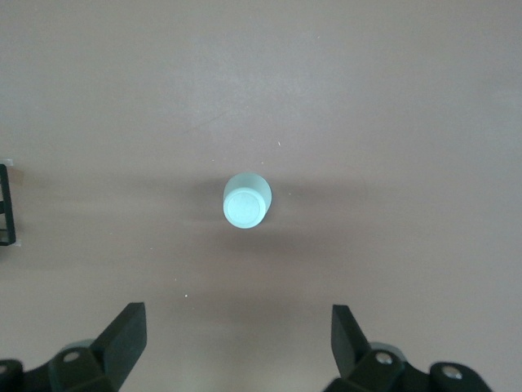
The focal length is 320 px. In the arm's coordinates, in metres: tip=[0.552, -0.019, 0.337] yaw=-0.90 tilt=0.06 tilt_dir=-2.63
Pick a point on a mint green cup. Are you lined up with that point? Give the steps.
Mint green cup: at (247, 201)
Going straight down, the gripper lands at: (254, 207)
Offset right in the image ≈ -0.010 m
Offset up in the image ≈ 0.009 m
Image right, in the arm's axes = (cos(yaw), sin(yaw)) = (cos(-0.90), sin(-0.90)) = (0.622, -0.783)
Image up, in the arm's axes = (-sin(yaw), cos(yaw)) = (0.783, 0.622)
Move = offset right * image right + offset up * image up = -0.010 * (0.622, -0.783) + 0.009 * (0.783, 0.622) = (0.001, 0.013) m
Target = tip + move = (0.552, -0.019) + (0.001, 0.013) = (0.553, -0.006) m
Length of the move = sqrt(0.001^2 + 0.013^2) = 0.013 m
Lined up (within 0.02 m)? 0.013 < 0.02, so yes
